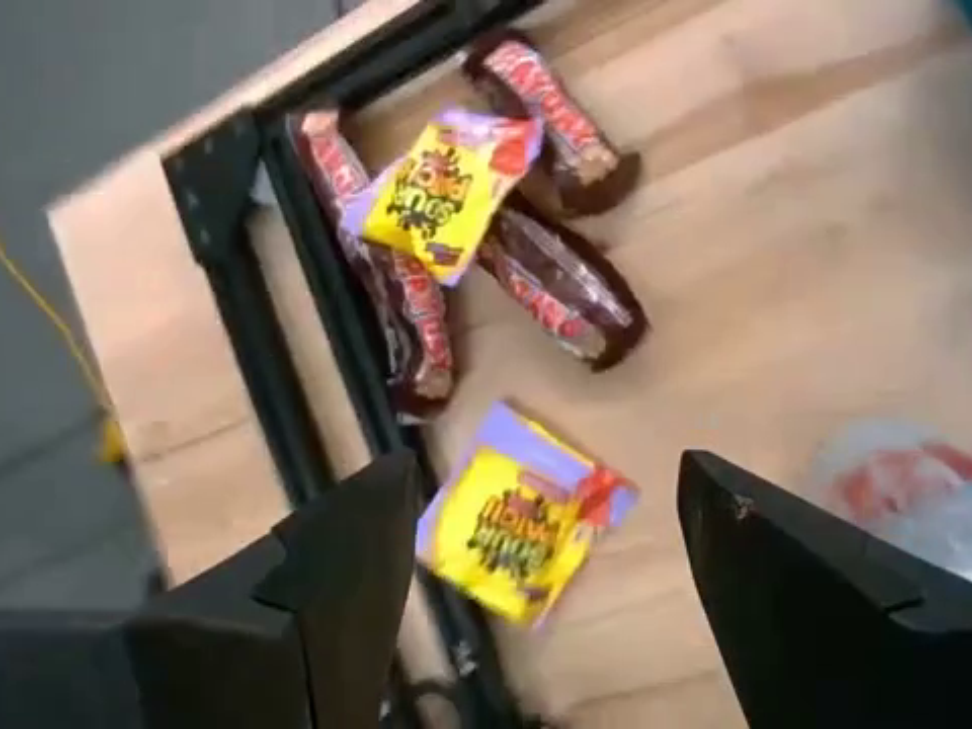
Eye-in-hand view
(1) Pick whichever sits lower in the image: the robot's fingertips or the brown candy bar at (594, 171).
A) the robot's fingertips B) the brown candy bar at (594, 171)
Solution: A
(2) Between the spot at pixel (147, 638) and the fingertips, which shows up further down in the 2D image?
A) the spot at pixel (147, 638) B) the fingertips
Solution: A
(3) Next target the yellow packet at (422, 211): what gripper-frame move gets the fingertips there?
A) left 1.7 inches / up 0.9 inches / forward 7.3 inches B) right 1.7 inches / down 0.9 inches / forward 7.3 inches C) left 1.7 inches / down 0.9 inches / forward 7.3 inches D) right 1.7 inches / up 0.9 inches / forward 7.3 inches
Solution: A
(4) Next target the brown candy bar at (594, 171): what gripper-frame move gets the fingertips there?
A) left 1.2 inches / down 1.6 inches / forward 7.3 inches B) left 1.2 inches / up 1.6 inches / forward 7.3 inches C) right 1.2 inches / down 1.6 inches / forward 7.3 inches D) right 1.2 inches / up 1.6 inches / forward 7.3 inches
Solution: D
